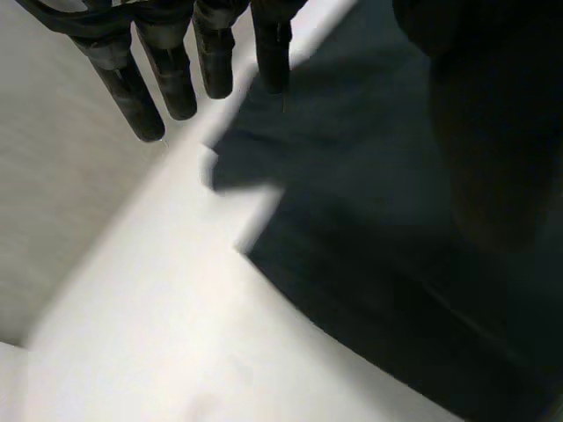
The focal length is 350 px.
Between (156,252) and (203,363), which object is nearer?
(203,363)

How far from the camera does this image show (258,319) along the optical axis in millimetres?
292

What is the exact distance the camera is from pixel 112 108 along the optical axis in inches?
27.65

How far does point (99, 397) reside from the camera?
0.378 metres

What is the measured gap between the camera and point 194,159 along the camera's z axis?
0.628 meters

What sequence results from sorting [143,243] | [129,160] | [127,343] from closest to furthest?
1. [127,343]
2. [143,243]
3. [129,160]

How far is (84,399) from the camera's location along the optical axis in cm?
40.0

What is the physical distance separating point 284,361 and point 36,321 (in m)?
0.684

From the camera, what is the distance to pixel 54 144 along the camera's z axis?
663 mm

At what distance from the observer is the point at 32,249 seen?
2.222 ft

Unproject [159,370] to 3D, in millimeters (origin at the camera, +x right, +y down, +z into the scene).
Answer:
(-120, 154, 336)

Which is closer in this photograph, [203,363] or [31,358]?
[203,363]

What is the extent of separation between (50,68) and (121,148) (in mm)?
185

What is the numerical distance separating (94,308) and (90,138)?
35.3cm

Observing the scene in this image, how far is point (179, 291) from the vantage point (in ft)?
1.302

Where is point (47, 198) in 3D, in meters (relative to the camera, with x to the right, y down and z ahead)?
(-0.462, -0.031, 0.675)

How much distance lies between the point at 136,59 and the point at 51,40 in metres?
0.147

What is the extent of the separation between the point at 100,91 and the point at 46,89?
9.1 cm

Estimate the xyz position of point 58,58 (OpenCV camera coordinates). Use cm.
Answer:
(-41.7, -29.0, 63.7)

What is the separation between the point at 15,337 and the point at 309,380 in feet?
2.384

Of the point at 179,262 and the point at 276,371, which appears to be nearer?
the point at 276,371

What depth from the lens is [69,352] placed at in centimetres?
50.1

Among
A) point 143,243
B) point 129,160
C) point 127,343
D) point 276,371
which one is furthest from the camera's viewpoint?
point 129,160
